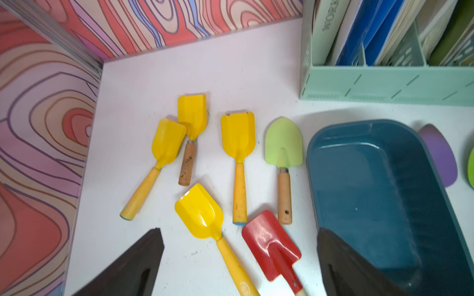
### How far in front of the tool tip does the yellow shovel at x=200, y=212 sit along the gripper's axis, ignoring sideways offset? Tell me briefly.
Approx. 0.156 m.

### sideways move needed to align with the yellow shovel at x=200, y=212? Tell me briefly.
Just about 0.068 m to the left.

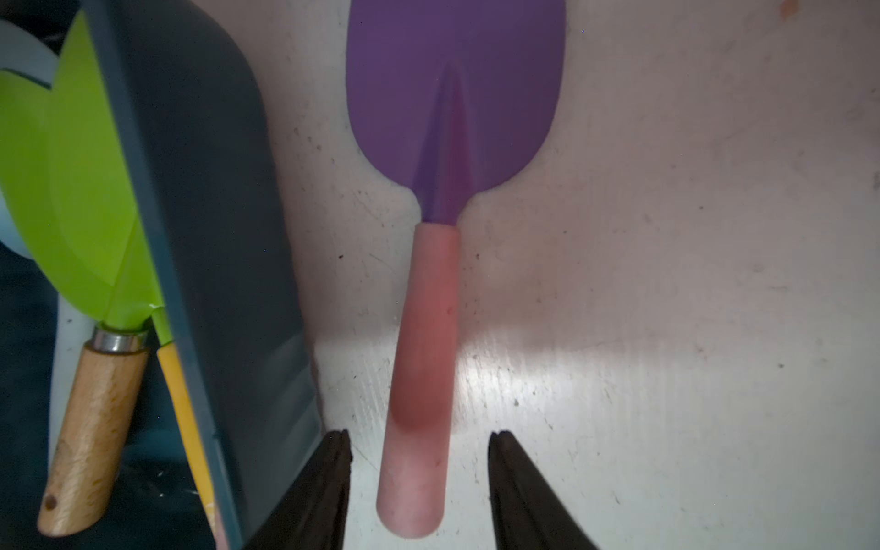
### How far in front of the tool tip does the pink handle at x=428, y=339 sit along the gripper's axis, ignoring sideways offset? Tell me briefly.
Approx. 0.023 m.

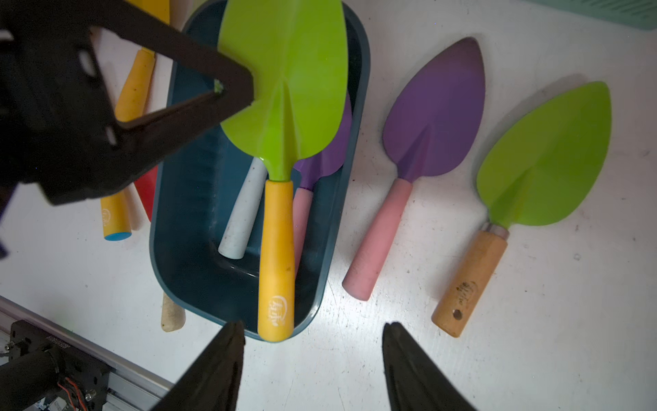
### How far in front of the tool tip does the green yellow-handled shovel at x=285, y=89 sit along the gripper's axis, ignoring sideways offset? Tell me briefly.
Approx. 0.088 m.

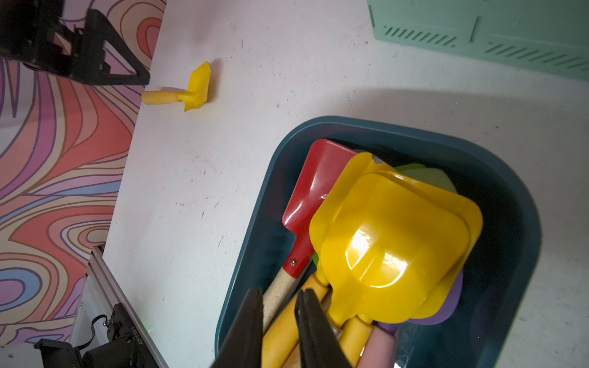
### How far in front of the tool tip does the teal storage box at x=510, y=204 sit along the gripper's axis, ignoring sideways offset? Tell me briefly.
Approx. 0.028 m.

